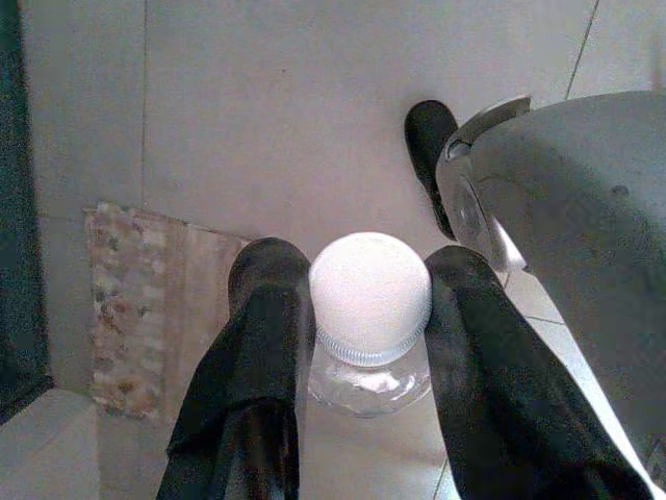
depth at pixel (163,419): 78.7 centimetres.
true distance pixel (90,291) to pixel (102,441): 33.0 centimetres.
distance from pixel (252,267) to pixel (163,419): 82.7 centimetres.
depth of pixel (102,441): 82.9 centimetres.
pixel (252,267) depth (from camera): 8.8 centimetres.
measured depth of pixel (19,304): 70.8 centimetres.
